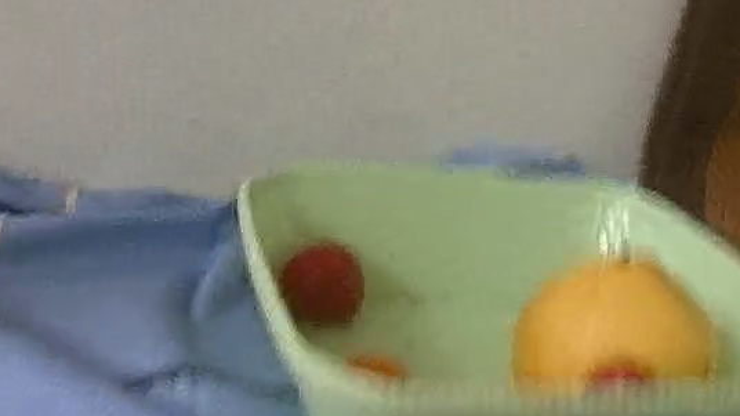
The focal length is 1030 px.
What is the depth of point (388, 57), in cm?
42.6
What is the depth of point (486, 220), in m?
0.406
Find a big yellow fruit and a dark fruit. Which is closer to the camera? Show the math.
Big yellow fruit: pixel (609, 318), depth ≈ 30.5 cm
Dark fruit: pixel (325, 288), depth ≈ 36.5 cm
Comparison: 30.5 < 36.5
Answer: big yellow fruit
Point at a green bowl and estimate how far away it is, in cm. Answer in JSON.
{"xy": [456, 250], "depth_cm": 40.4}
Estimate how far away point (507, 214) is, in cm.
40.9
